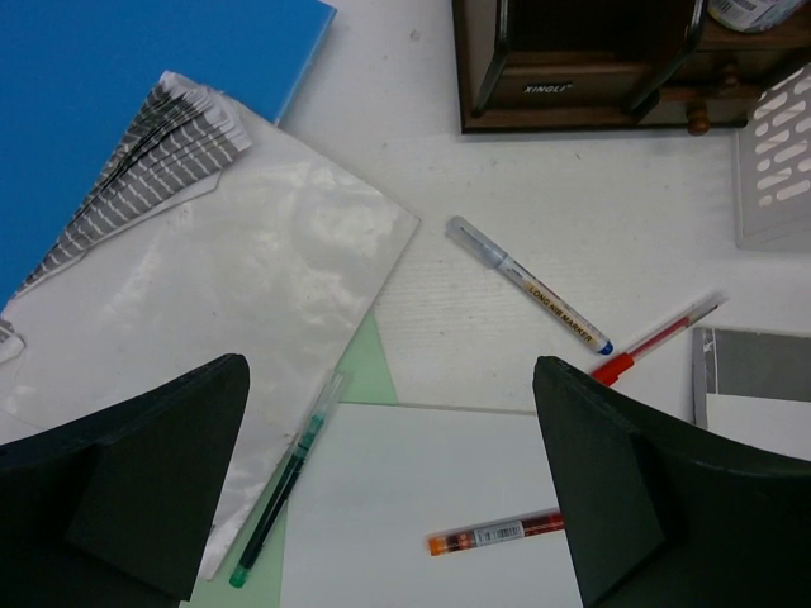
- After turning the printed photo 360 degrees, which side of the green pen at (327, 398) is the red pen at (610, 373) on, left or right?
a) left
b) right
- b
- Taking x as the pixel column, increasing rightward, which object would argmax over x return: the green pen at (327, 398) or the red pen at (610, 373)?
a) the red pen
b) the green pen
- a
